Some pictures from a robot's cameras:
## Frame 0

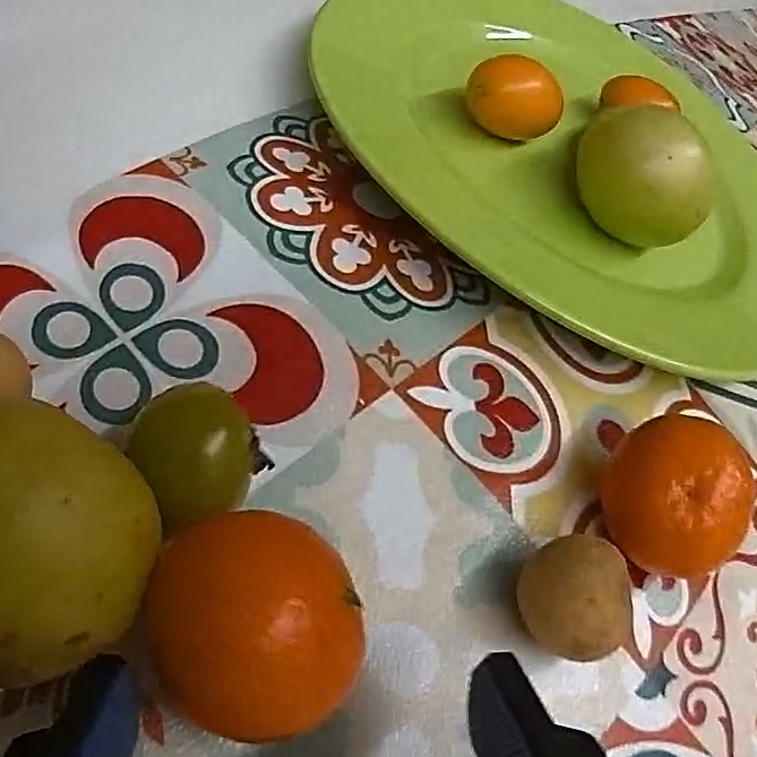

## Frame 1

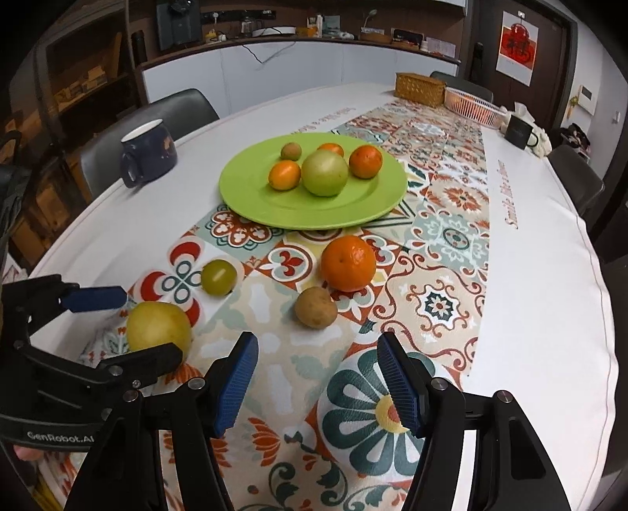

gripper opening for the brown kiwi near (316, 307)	1 inch
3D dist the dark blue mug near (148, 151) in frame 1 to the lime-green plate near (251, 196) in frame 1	8 inches
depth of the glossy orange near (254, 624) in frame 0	4 inches
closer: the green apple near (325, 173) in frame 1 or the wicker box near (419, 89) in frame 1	the green apple
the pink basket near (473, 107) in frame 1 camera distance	21 inches
